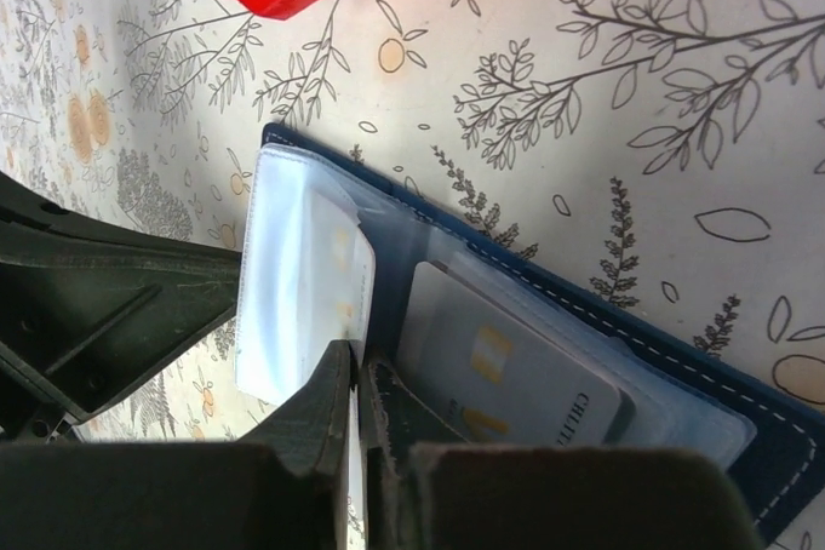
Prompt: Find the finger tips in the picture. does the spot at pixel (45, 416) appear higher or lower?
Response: lower

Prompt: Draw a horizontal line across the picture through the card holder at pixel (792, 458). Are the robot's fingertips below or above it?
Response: above

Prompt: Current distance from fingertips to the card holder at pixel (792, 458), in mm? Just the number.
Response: 97

